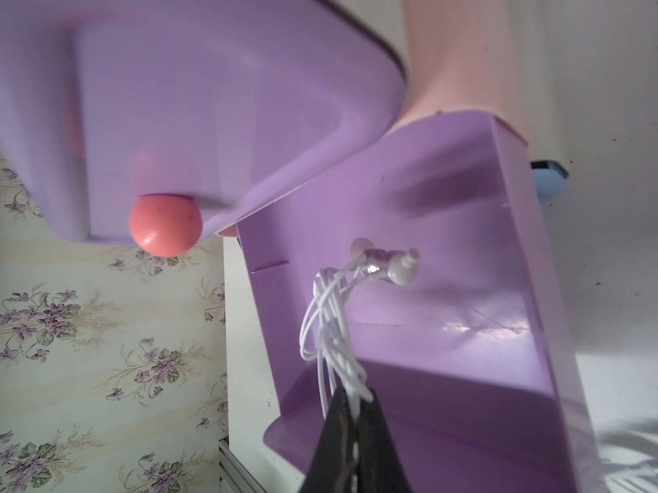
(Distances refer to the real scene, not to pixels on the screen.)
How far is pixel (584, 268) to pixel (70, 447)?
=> Approx. 766 millimeters
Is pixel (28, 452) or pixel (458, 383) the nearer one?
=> Pixel (458, 383)
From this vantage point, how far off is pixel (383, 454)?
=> Approx. 65 millimeters
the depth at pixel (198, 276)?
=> Approx. 667 millimeters
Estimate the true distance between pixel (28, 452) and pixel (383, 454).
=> Approx. 706 millimeters
